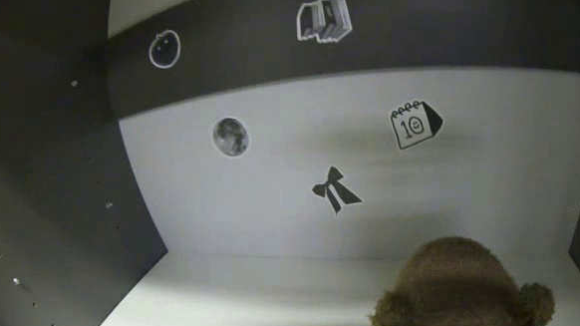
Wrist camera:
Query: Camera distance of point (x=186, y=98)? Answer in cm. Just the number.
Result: 32.2
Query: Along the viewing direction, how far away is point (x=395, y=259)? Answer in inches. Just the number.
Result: 12.0
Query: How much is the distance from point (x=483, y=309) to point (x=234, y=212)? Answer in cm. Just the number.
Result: 29.2
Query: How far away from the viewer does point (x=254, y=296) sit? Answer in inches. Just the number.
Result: 11.9
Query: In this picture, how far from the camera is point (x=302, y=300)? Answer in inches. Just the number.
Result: 11.1
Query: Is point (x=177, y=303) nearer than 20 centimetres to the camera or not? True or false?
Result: False
